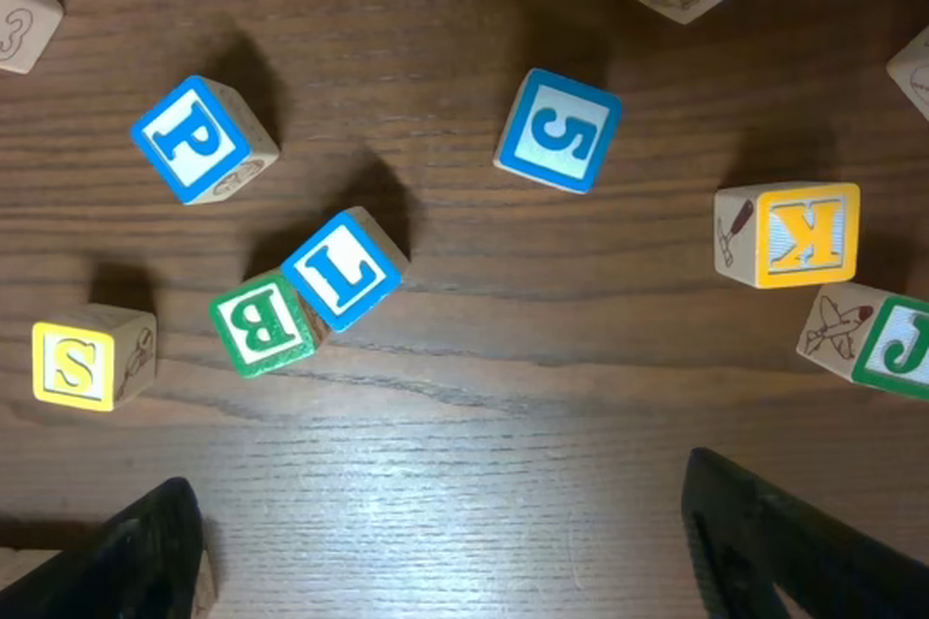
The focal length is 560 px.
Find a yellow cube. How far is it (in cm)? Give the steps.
Location: (93, 344)
Opposite edges: (94, 305), (94, 410)
Size in the image = 410 − 305 = 105 px
Actual size ≈ 4.0 cm
Distance from the camera = focal length × actual size / size in the image = 560 × 4.0 / 105 = 21.3 cm
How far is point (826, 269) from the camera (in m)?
0.172
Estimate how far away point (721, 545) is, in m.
0.083
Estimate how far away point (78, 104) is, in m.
0.205
